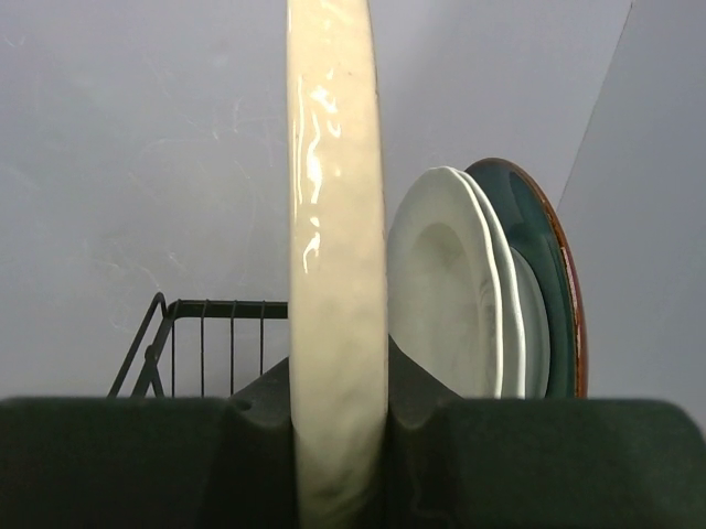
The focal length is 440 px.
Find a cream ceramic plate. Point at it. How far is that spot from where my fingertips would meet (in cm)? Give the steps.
Where the fingertips would meet: pixel (349, 325), depth ≈ 14.9 cm
Cream ceramic plate: pixel (337, 223), depth ≈ 6.8 cm
Forward = object depth − fingertip depth = 6.8 − 14.9 = -8.1 cm
Right of the fingertips ≈ -0.1 cm
Down from the fingertips ≈ -2.6 cm
Total distance = √(forward² + right² + down²) = √((-8.1)² + (-0.1)² + (-2.6)²) = 8.5 cm
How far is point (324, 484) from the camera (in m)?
0.067
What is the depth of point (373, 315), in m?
0.068
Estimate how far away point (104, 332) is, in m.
0.498
